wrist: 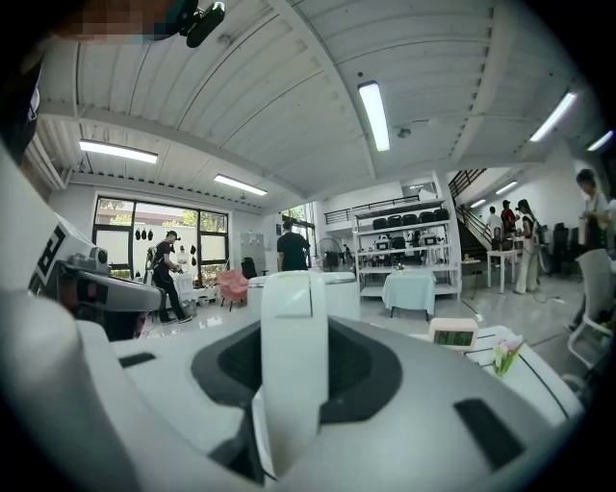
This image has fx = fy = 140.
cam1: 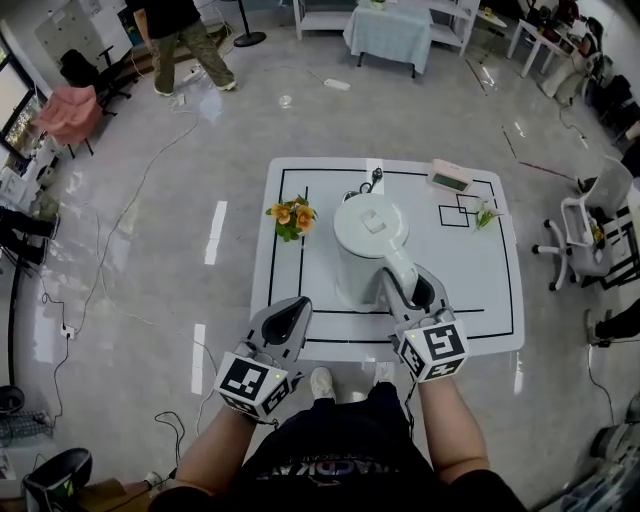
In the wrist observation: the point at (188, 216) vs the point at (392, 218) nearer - the point at (392, 218)
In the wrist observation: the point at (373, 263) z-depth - 3.64 m
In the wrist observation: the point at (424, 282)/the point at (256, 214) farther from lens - the point at (256, 214)
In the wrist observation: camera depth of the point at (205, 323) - 2.18 m
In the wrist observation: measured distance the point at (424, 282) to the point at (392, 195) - 6.95 m
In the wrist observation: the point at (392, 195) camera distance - 6.76 m
